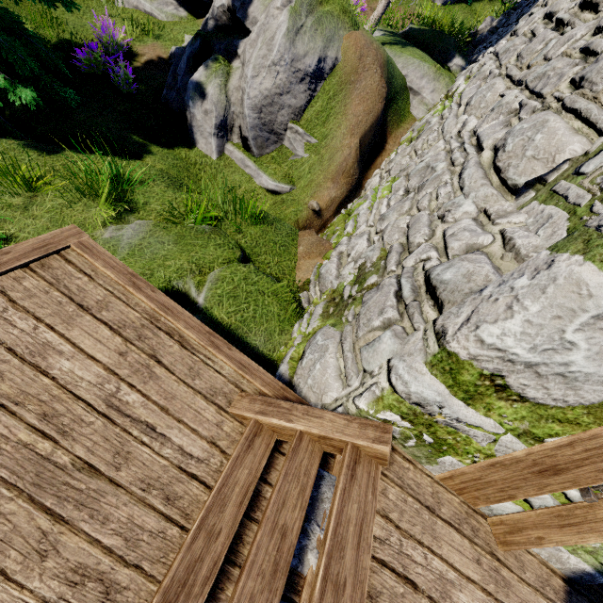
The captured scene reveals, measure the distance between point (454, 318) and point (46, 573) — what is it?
2367mm

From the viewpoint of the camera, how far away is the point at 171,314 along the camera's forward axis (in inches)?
94.4

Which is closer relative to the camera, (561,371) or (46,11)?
(561,371)

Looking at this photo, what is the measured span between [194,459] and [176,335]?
904mm

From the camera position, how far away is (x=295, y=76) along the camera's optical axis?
17.4ft

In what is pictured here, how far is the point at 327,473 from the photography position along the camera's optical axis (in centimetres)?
231

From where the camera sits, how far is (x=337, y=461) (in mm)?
2430

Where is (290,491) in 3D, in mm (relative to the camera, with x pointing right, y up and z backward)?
(-63, -1111, -1764)

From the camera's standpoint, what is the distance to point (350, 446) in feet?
6.29

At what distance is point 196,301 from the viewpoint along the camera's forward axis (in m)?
3.71

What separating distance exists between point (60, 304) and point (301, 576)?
232 cm

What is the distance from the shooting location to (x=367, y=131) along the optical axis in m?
5.91

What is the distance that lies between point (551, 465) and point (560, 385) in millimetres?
648

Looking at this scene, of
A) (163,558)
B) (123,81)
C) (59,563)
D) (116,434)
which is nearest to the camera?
(59,563)

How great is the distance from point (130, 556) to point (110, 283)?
1.74m

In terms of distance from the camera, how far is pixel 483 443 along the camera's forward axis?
1.90 m

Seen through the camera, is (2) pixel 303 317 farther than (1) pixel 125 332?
Yes

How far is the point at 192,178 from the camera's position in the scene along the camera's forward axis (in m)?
5.75

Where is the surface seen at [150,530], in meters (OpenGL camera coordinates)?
(-0.80, -1.21, -1.59)

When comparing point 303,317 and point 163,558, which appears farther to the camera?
point 303,317

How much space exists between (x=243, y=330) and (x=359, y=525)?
2.43 meters

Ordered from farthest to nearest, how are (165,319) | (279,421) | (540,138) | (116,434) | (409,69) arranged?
(409,69), (540,138), (165,319), (279,421), (116,434)

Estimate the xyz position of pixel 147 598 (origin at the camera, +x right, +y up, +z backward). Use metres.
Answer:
(-0.74, -1.42, -1.44)
